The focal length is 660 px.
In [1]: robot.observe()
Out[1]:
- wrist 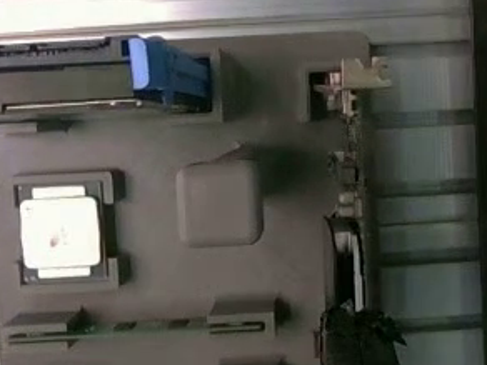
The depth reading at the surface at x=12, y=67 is 222 mm.
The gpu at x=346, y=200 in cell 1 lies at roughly 298 mm from the camera.
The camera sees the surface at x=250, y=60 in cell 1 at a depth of 363 mm.
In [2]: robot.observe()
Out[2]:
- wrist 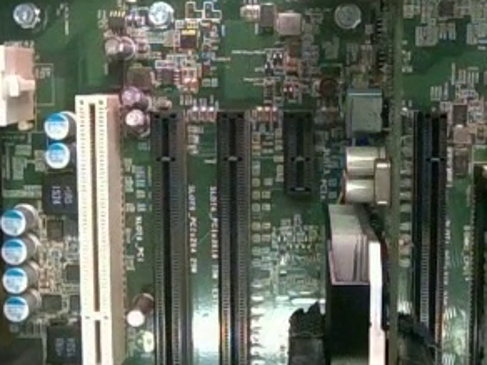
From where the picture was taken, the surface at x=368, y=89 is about 201 mm away.
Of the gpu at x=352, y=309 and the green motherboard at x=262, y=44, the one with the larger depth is the green motherboard.
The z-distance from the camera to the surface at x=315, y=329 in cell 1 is 375 mm.
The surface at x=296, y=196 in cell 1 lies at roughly 370 mm from the camera.
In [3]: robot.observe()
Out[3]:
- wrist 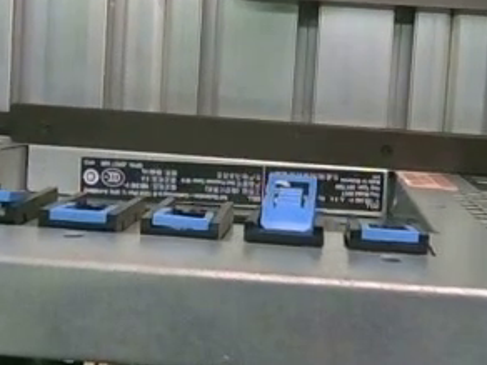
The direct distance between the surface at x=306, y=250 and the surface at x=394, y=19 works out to 167 mm.
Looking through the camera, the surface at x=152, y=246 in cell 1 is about 379 mm away.
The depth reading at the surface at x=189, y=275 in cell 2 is 217 mm.
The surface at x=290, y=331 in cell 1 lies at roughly 378 mm from the camera.
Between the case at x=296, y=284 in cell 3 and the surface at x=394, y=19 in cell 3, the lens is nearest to the case at x=296, y=284 in cell 3.
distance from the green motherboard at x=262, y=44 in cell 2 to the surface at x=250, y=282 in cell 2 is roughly 76 mm
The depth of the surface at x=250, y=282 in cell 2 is 216 mm.
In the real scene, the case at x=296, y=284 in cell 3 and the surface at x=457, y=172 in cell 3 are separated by 162 mm, point to point.
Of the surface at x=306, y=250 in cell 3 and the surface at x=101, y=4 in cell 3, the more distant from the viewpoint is the surface at x=101, y=4 in cell 3.
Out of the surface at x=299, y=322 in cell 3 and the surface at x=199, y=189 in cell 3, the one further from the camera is the surface at x=199, y=189 in cell 3.
